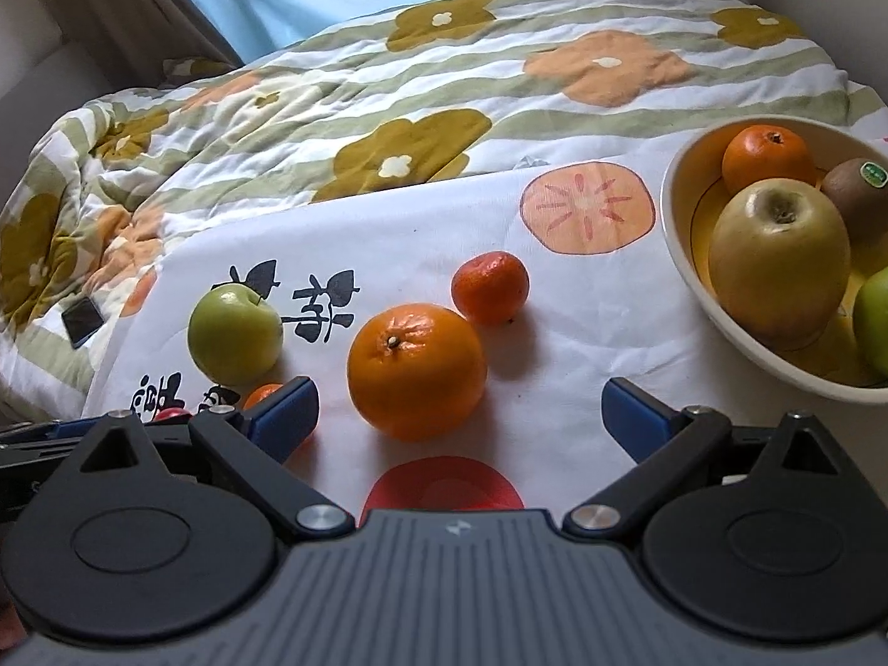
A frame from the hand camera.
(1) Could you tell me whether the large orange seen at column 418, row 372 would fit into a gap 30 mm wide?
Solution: no
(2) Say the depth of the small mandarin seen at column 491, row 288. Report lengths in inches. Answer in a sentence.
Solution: The distance between the lens and the small mandarin seen at column 491, row 288 is 8.7 in.
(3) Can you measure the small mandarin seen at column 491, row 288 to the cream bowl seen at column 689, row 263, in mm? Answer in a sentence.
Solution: From the small mandarin seen at column 491, row 288 to the cream bowl seen at column 689, row 263 it is 93 mm.
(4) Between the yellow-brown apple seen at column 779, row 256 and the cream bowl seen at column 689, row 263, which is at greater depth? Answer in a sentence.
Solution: In this photo, of the yellow-brown apple seen at column 779, row 256 and the cream bowl seen at column 689, row 263, the more distant one is the cream bowl.
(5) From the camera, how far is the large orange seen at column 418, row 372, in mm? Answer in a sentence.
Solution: The large orange seen at column 418, row 372 appears at a camera distance of 181 mm.
